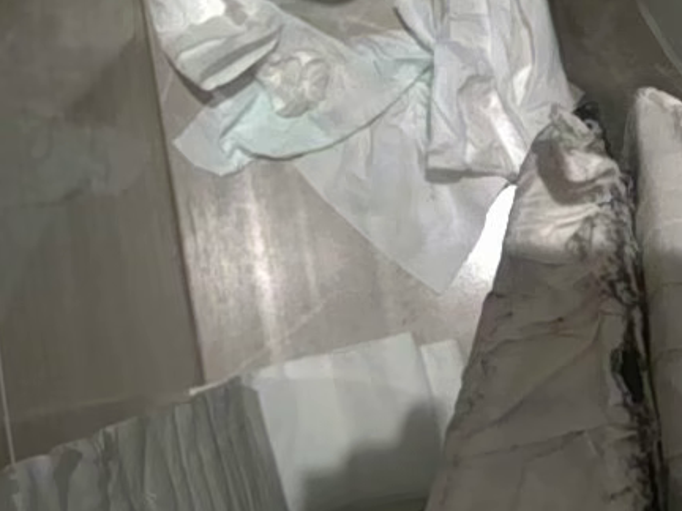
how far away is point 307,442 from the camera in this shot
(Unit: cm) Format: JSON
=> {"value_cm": 70.7}
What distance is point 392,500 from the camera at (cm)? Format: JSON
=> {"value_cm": 71.7}
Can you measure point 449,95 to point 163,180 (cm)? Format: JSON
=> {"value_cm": 19.7}
